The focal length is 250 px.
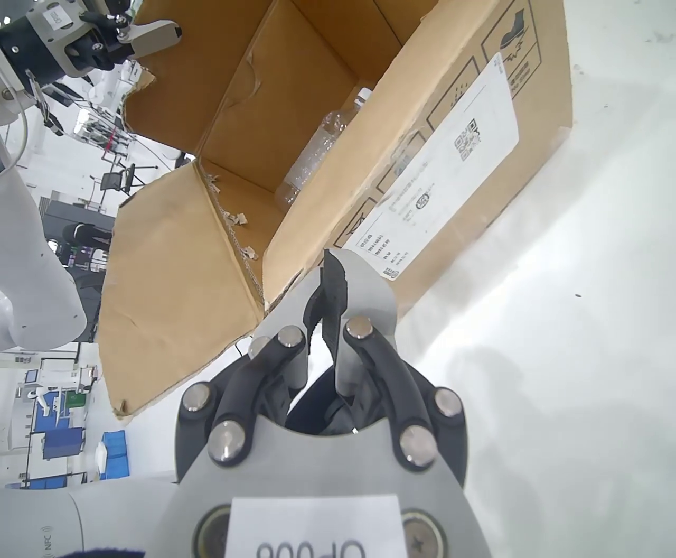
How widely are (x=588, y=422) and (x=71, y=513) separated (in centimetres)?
55.3

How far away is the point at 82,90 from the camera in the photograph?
4.323ft

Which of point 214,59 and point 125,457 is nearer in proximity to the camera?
point 214,59

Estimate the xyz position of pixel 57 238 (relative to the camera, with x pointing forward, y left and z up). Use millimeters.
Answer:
(3988, 4492, 531)

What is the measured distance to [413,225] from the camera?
6.62 inches

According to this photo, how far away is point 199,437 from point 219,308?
0.13m

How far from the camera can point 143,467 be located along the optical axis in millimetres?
2345

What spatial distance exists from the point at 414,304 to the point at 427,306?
0.042 ft

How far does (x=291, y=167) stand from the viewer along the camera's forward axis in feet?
1.15

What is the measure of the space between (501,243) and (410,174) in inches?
5.00

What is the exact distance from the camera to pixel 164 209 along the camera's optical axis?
25.8cm

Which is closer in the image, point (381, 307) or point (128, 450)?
point (381, 307)

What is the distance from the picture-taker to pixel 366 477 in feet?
0.17

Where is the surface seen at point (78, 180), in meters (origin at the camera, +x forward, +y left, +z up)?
(5.033, 5.189, 1.866)

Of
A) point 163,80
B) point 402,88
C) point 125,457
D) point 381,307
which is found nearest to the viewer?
point 381,307

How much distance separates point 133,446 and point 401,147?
3823 millimetres

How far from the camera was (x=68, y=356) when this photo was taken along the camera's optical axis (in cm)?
446.0

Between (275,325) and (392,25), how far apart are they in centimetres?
25.2

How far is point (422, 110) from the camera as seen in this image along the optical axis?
0.11 m

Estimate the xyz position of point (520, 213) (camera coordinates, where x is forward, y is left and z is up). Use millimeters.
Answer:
(203, -164, 48)

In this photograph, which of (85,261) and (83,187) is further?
(83,187)

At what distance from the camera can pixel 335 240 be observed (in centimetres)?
14.8

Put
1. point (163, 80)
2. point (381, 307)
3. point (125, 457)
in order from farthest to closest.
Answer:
point (125, 457) > point (163, 80) > point (381, 307)
